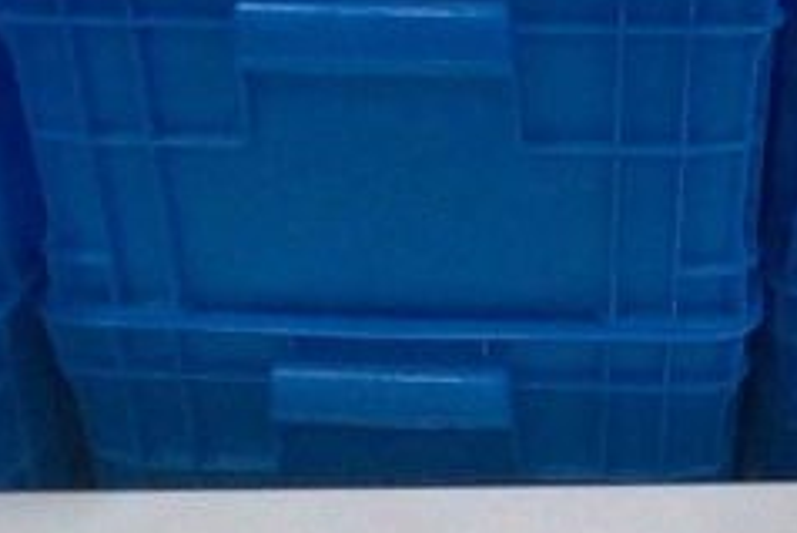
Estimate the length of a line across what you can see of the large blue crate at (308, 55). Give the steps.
Real span ≈ 29.0 cm
Edge pixels: (14, 53), (767, 59)
Span in the image = √((767 - 14)² + (59 - 53)²) = 753 px
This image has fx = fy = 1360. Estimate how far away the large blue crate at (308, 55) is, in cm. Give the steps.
Depth = focal length × real span / span in the image = 1360 × 29.0 / 753 = 52.4 cm
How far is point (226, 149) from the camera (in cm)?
54.0
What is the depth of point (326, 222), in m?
0.559
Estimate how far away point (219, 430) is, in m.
0.611
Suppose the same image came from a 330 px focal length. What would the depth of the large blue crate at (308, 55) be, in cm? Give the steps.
Depth = focal length × real span / span in the image = 330 × 29.0 / 753 = 12.7 cm
